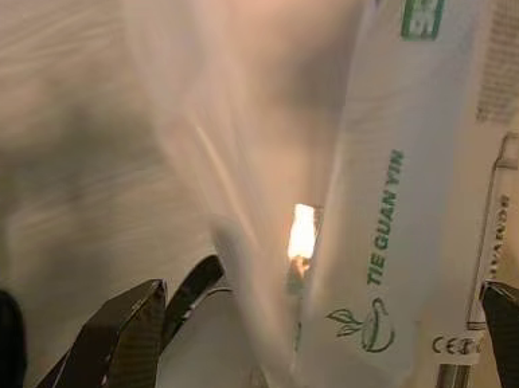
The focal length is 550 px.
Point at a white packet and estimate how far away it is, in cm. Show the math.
Location: (425, 155)
Edges: (337, 157), (509, 193)
Size in pixels = √((509 - 337)² + (193 - 157)²) = 176 px
True size ≈ 4.1 cm
Depth = focal length · true size / size in pixels = 550 · 4.1 / 176 = 12.8 cm
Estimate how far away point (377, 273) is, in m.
0.125
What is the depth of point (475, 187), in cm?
12.3
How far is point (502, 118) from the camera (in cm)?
12.3
